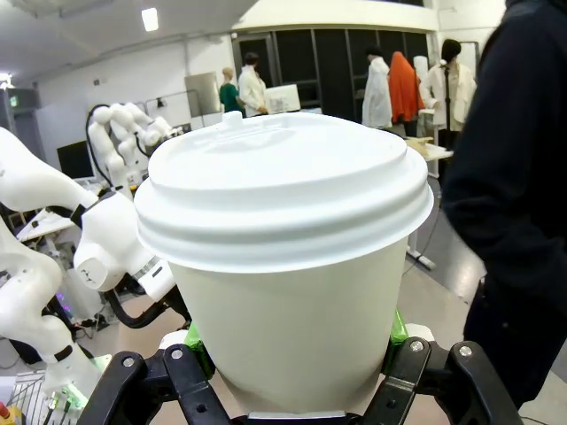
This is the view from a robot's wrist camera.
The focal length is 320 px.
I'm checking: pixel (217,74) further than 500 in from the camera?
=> nope
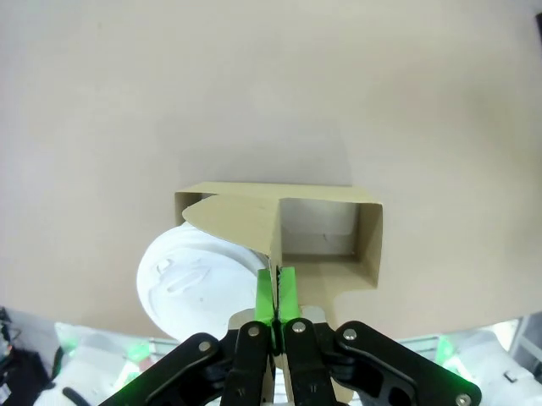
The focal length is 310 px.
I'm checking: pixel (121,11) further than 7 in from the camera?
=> yep
